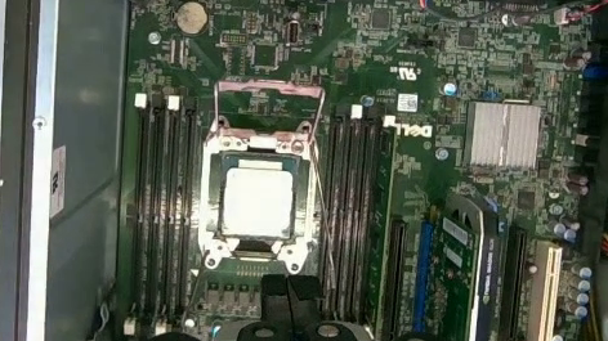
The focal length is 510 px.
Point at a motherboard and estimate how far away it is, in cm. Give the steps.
Location: (381, 147)
Endpoints: (122, 156), (585, 187)
Span in pixels = √((585 - 122)² + (187 - 156)²) = 464 px
Actual span ≈ 30.9 cm
Depth = focal length · actual span / span in pixels = 510 · 30.9 / 464 = 34.0 cm
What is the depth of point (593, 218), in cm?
33.3
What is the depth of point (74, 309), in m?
0.270
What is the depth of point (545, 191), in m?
0.346
